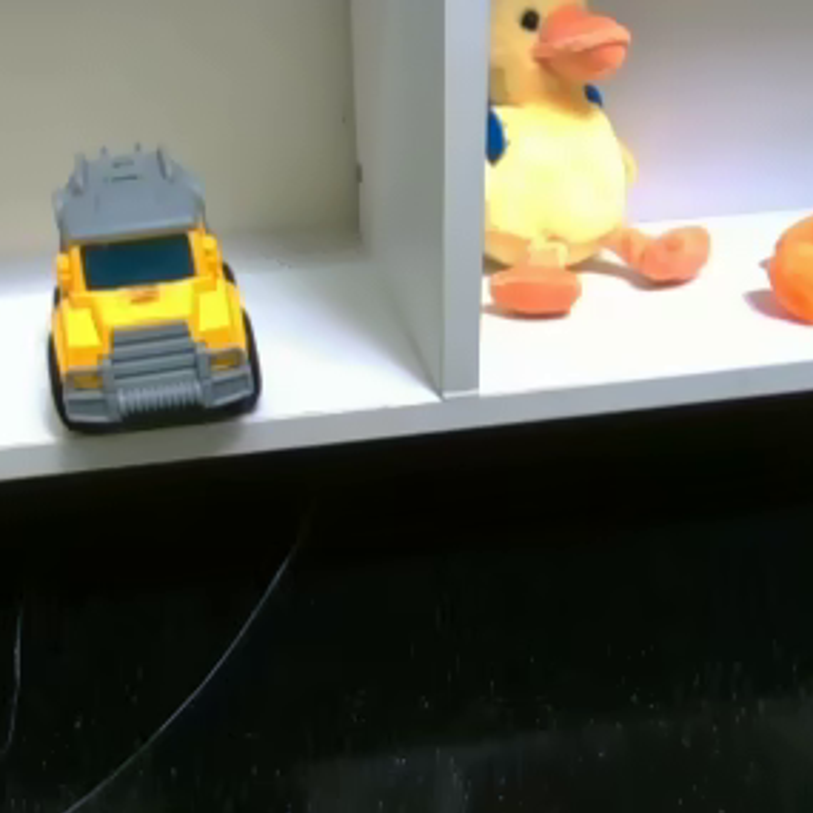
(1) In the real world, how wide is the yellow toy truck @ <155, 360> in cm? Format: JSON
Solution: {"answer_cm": 5.4}
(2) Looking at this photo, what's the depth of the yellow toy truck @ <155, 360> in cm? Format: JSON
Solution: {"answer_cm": 26.7}
